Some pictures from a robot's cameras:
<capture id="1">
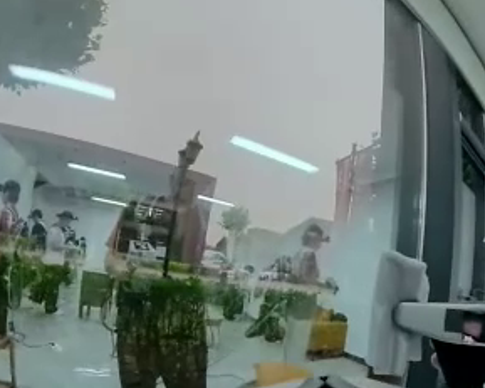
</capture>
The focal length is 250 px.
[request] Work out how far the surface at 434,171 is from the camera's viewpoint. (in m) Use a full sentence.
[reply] Measured from the camera, the surface at 434,171 is 0.771 m away.
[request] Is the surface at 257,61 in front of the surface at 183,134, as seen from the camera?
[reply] nope
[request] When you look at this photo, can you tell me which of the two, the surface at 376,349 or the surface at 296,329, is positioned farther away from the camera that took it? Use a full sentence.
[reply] Of the surface at 376,349 and the surface at 296,329, the camera is farther from the surface at 296,329.
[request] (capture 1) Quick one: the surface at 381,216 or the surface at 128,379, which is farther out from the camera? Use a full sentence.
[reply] Between the surface at 128,379 and the surface at 381,216, the greater distance from the camera belongs to the surface at 381,216.
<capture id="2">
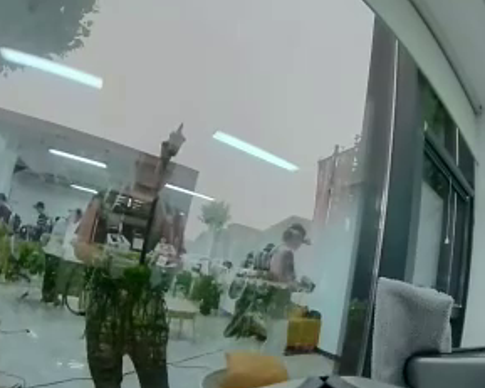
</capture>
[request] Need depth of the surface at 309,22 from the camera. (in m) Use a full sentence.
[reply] From the lens, the surface at 309,22 is about 1.021 m away.
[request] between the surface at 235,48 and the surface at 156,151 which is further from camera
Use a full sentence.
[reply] Given the surface at 235,48 and the surface at 156,151, the farther one from the lens is the surface at 235,48.
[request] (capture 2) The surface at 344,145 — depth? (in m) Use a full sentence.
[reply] From the lens, the surface at 344,145 is about 0.978 m away.
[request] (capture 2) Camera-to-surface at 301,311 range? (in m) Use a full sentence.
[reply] The surface at 301,311 is at a depth of 0.777 m.
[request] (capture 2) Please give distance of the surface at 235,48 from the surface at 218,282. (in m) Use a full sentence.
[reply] The distance of the surface at 235,48 from the surface at 218,282 is about 0.756 m.
